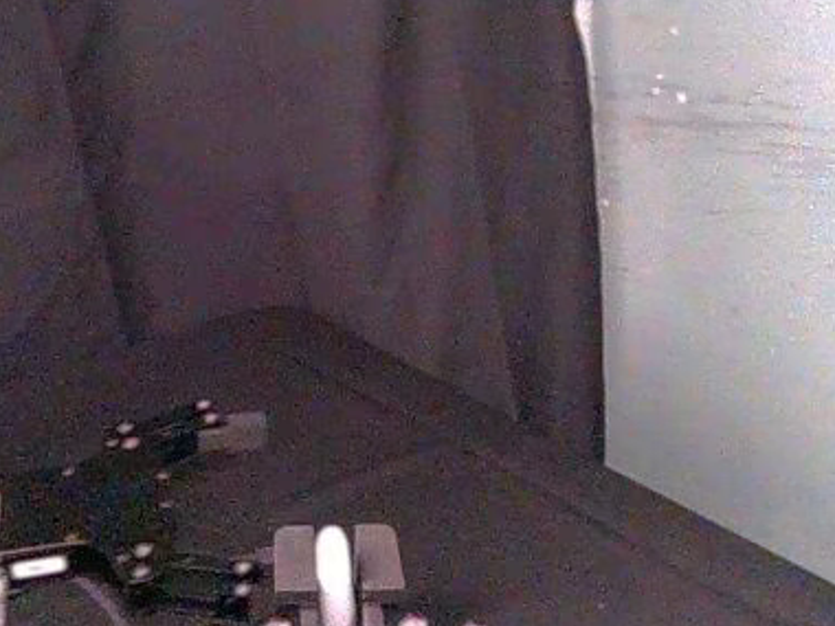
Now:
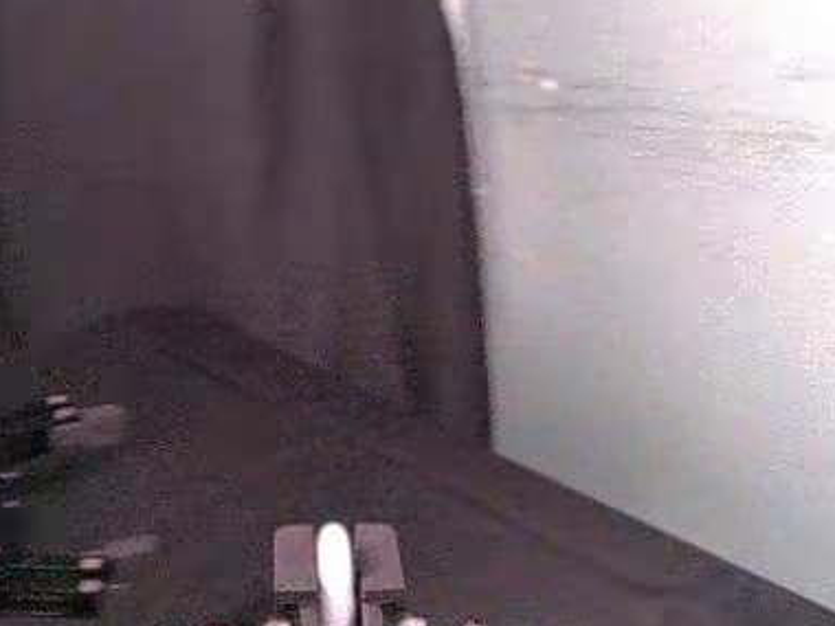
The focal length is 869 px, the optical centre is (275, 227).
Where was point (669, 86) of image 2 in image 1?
[815, 104]
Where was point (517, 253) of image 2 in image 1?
[639, 268]
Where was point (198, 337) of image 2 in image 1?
[314, 339]
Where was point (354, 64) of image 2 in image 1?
[478, 72]
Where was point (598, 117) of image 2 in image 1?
[735, 133]
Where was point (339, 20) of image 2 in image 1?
[465, 28]
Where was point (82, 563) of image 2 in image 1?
[235, 567]
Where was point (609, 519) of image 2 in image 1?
[748, 553]
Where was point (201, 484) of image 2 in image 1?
[323, 488]
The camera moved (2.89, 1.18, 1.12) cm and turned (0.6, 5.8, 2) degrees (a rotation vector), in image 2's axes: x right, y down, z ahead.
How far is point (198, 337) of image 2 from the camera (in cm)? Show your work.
Match in image 1: (314, 339)
Lens distortion: small
Corrected for the turn = (314, 339) rotated by (-0.6, -5.8, -2) degrees = (230, 348)
Disparity in x = 230 - 198 = 32 px
Pixels from centre = 230 - 275 = -45 px
Depth = (focal length × move right - pixels from centre × move ahead) / disparity = (869 × 2.89 - (-45) × 1.12) / 32 = (2511.41 - (-50.4)) / 32 = 2561.81 / 32 = 80.1 cm
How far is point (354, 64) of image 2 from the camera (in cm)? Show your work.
Match in image 1: (478, 72)
Lens distortion: small
Corrected for the turn = (478, 72) rotated by (-0.6, -5.8, -2) degrees = (382, 79)
Disparity in x = 382 - 354 = 28 px
Pixels from centre = 382 - 275 = 107 px
Depth = (focal length × move right - pixels from centre × move ahead) / disparity = (869 × 2.89 - 107 × 1.12) / 28 = (2511.41 - 119.84) / 28 = 2391.57 / 28 = 85.4 cm
